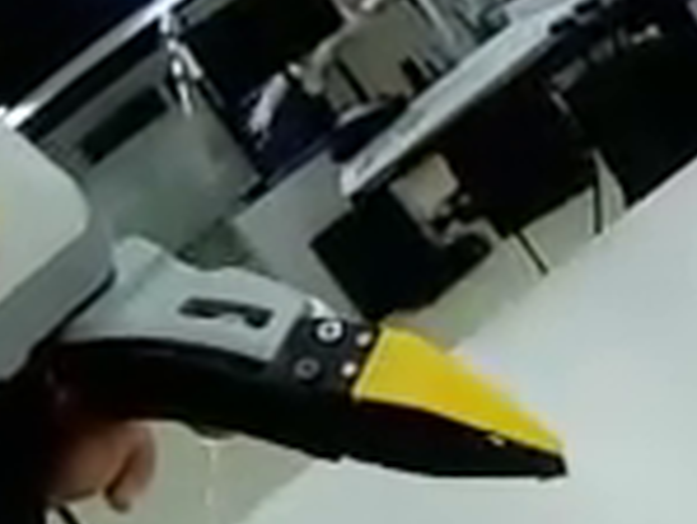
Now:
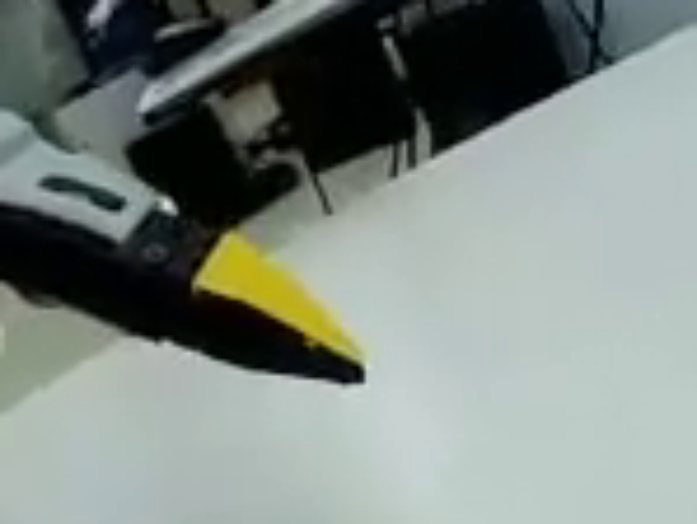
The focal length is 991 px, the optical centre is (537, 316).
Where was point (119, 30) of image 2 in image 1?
[282, 129]
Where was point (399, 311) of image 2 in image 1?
[659, 343]
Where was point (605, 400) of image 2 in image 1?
out of view
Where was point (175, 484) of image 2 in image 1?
out of view
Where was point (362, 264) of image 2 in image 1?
[606, 305]
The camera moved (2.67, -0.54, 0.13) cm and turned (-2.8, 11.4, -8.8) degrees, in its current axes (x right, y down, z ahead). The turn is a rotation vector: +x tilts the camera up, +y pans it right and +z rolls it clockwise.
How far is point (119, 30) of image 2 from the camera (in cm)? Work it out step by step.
In image 1: (282, 129)
Lens distortion: too large to triangulate
Depth ≈ 326.4 cm
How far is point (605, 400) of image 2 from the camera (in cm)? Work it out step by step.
In image 1: out of view, so can't triangulate
Depth ≈ 30.3 cm
